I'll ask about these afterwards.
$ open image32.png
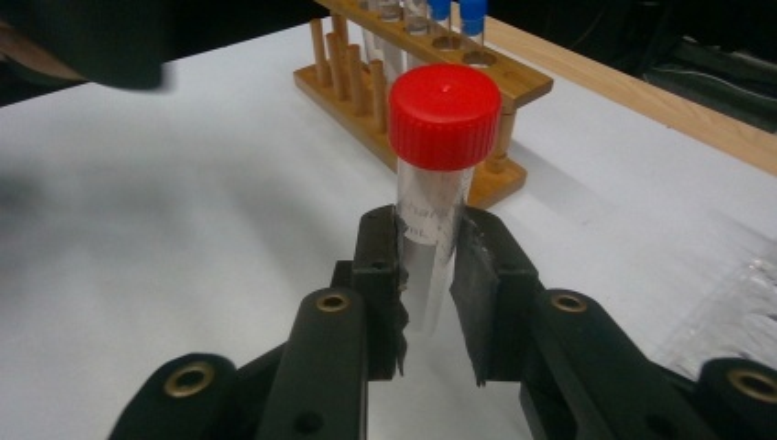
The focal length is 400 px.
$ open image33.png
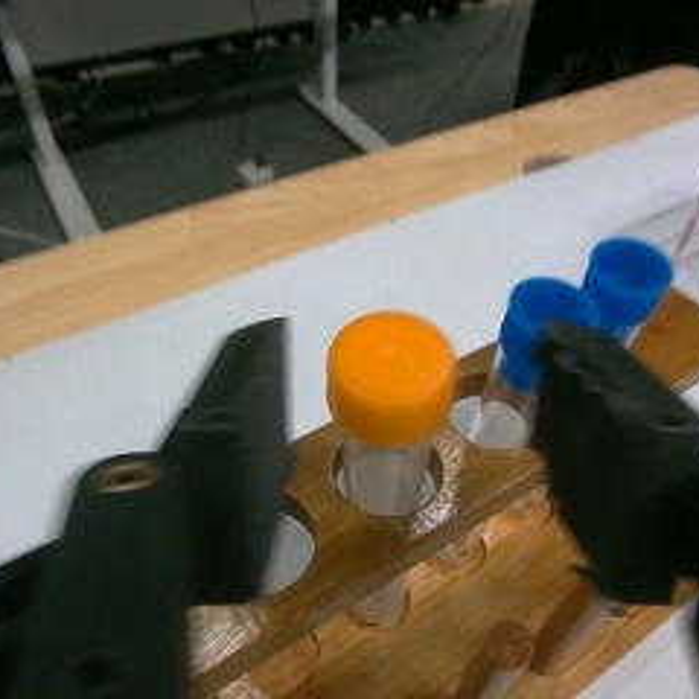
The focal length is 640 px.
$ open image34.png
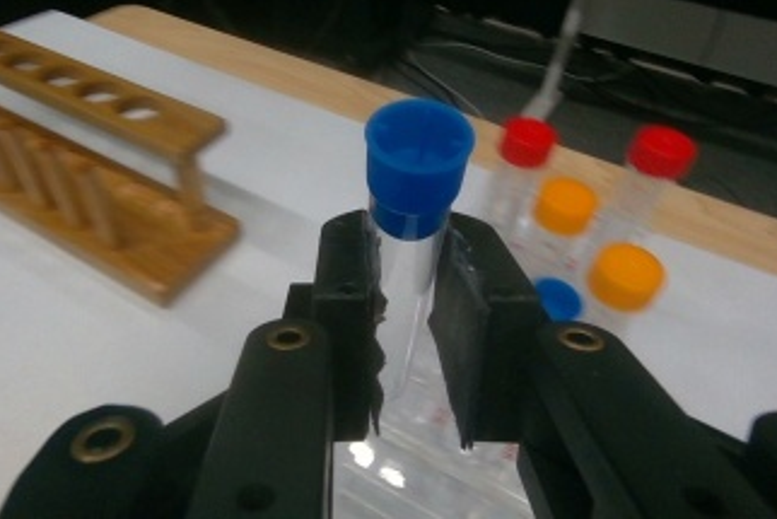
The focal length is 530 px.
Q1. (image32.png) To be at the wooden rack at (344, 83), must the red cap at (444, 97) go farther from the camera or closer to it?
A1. farther

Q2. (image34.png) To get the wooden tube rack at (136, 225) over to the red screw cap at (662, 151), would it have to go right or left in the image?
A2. right

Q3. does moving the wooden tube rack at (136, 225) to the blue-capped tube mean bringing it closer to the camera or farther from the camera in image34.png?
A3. closer

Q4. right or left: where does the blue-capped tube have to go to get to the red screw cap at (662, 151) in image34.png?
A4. right

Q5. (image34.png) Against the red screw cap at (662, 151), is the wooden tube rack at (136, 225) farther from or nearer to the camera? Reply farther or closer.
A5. farther

